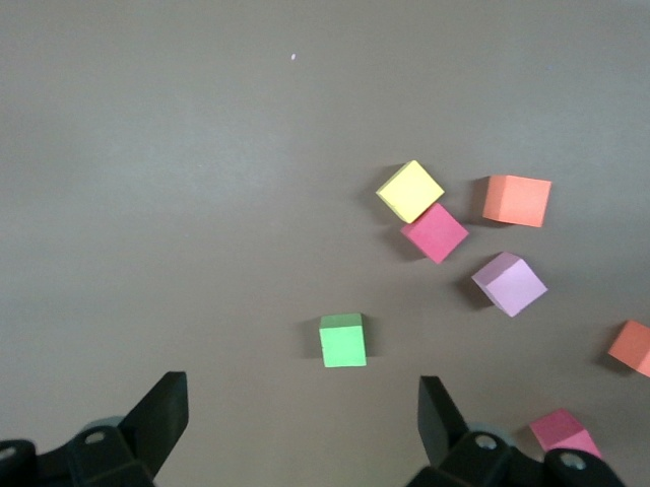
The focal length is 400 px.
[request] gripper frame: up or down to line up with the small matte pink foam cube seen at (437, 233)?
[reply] up
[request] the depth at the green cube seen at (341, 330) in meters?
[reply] 0.553
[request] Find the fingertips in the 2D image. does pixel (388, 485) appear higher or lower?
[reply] lower
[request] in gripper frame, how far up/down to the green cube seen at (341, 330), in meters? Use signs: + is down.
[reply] 0.087
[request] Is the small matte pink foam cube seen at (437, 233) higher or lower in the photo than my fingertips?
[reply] higher
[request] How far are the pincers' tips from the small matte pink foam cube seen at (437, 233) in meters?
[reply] 0.406
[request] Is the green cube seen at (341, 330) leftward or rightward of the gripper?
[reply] right
